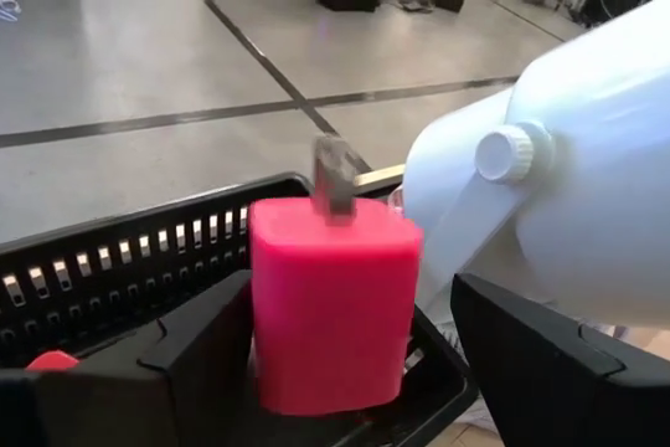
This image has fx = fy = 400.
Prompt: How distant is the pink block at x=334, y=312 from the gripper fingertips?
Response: ~25 millimetres.

